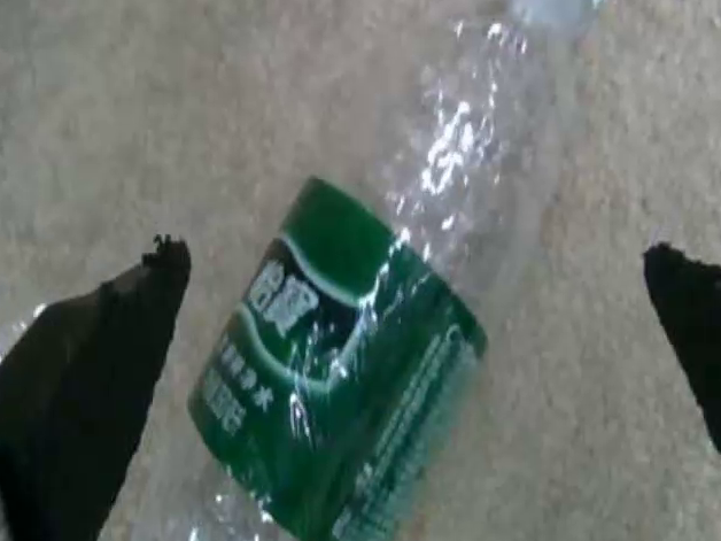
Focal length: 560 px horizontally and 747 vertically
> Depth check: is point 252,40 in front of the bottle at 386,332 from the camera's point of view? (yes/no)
no
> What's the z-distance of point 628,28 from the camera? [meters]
Estimated at 0.182 m.
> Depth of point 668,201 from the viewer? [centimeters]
Roughly 17.5 cm from the viewpoint.
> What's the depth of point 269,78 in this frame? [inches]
Around 7.3 in.
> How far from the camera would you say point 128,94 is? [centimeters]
The depth is 18.8 cm.
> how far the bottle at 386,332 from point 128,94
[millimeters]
Roughly 120 mm in a straight line.
